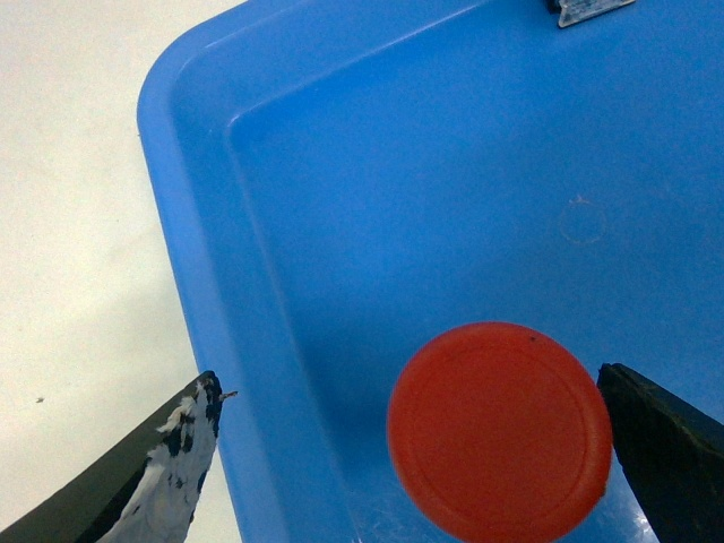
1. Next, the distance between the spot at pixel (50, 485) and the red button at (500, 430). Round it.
18 centimeters
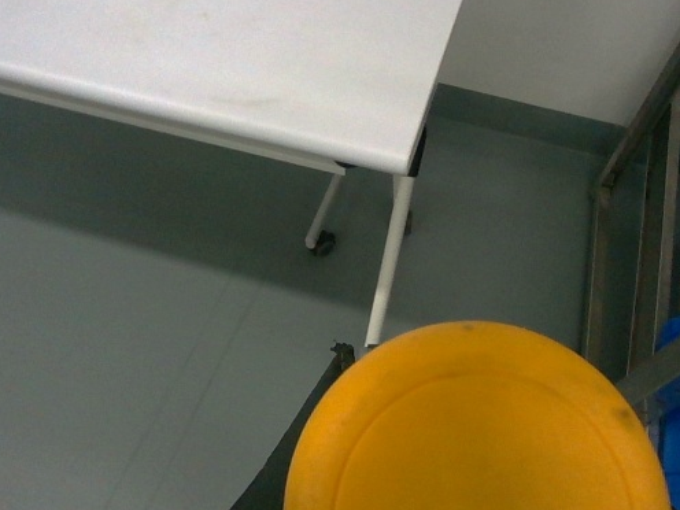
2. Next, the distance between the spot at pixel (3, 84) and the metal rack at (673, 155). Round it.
103 centimeters
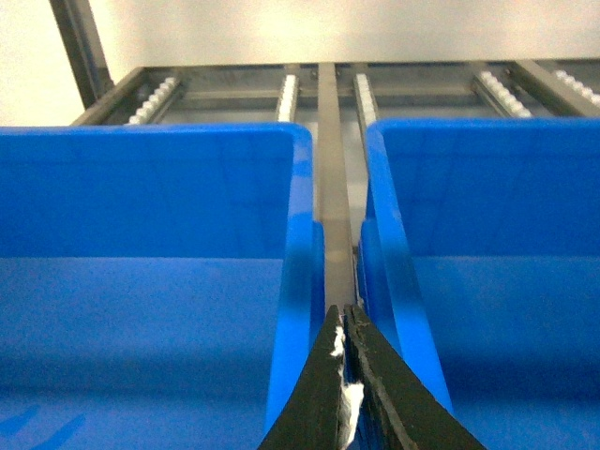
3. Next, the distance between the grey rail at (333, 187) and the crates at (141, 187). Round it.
24 centimeters
